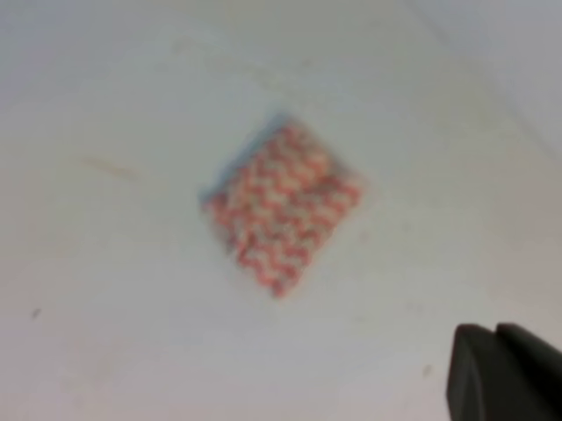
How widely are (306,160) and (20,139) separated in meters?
0.213

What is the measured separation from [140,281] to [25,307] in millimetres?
74

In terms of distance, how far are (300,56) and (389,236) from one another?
0.570ft

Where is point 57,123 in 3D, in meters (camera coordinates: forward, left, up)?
(0.393, 0.156, 0.075)

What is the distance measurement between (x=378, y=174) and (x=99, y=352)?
26.2cm

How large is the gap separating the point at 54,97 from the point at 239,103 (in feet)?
0.460

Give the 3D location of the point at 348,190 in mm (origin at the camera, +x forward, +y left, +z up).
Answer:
(442, -64, 29)

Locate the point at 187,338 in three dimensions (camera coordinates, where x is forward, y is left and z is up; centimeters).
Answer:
(37.8, 5.9, -7.9)

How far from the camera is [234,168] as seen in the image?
422mm

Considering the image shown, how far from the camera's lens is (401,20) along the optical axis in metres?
0.499

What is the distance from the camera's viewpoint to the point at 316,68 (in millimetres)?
468

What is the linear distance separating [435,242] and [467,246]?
0.099 feet

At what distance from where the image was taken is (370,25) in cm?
49.5

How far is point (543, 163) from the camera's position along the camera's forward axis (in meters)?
0.509

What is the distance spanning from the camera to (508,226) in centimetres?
48.0

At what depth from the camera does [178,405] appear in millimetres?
364

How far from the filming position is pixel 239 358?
0.384 meters

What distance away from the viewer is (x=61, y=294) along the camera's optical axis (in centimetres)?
36.3
